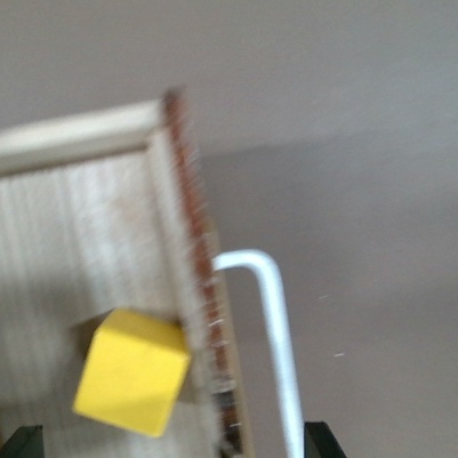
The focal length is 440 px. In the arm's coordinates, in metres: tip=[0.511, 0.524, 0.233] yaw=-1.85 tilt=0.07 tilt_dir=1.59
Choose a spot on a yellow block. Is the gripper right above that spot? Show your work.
Yellow block: at (136, 367)
Where the gripper would land: (190, 370)
Gap right in the image ≈ -0.028 m
Gap up in the image ≈ 0.002 m
Image right, in the arm's axes = (cos(yaw), sin(yaw)) = (cos(-1.85), sin(-1.85)) = (-0.276, -0.961)
Image up, in the arm's axes = (-sin(yaw), cos(yaw)) = (0.961, -0.276)
Move = gap right × image right + gap up × image up = -0.028 × (-0.276, -0.961) + 0.002 × (0.961, -0.276) = (0.010, 0.026) m
Target = tip + move = (0.511, 0.524) + (0.010, 0.026) = (0.521, 0.550) m
Length of the move = √(0.010² + 0.026²) = 0.028 m
Lined up (within 0.02 m)? 0.028 ≥ 0.02, so no
